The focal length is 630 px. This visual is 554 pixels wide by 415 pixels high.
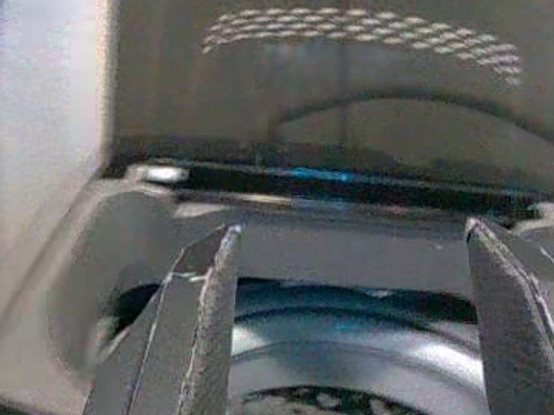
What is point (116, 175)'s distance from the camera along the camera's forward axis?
0.52m

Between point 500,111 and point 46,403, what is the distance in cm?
43.1

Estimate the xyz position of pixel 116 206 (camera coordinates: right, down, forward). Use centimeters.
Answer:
(-12.6, -0.1, 49.3)

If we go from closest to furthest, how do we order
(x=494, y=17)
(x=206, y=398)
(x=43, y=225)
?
(x=206, y=398) → (x=43, y=225) → (x=494, y=17)

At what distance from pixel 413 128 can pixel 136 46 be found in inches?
9.78

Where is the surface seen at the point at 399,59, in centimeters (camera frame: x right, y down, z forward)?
(10.4, -12.7, 53.1)

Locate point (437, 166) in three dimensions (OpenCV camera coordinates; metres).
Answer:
(0.145, -0.037, 0.568)

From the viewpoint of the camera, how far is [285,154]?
55.8 cm

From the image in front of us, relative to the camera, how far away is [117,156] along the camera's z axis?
53.8 centimetres

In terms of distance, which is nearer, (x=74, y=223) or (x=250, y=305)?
(x=74, y=223)

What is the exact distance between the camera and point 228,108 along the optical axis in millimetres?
538

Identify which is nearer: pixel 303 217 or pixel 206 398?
pixel 206 398

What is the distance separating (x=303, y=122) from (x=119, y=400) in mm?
488

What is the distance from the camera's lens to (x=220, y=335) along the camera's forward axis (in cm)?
8.9

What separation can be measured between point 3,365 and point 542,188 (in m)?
0.46

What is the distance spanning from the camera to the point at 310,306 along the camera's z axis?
2.023 ft

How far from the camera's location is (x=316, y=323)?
0.62 meters

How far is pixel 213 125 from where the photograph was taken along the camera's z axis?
1.776 feet

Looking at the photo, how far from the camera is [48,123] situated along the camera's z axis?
2.300ft

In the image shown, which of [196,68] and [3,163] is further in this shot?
[3,163]

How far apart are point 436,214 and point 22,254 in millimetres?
338

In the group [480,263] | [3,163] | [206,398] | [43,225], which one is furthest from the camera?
[3,163]
